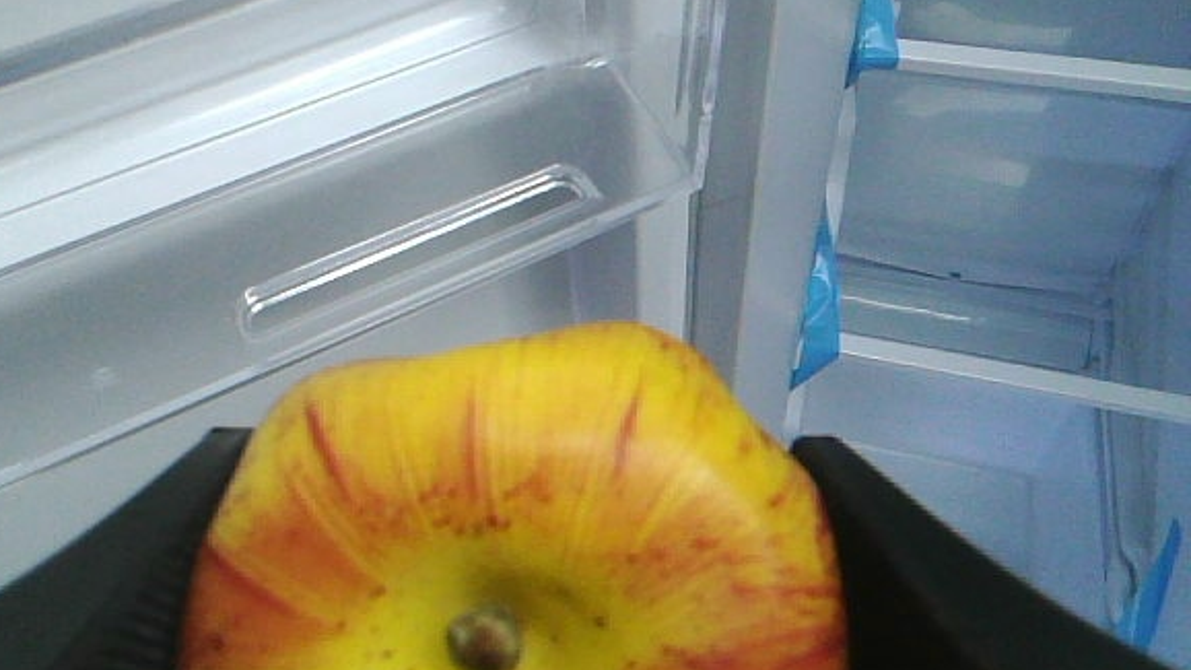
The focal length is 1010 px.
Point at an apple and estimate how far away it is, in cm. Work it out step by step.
Location: (528, 557)
Opposite edges: (200, 551), (833, 551)
Size in the image = 833 - 200 = 633 px
Actual size ~ 5.8 cm
Distance from the camera = focal length * actual size / size in the image = 1010 * 5.8 / 633 = 9.3 cm
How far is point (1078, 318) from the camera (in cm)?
109.5
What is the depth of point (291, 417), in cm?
9.9
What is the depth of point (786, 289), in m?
0.496
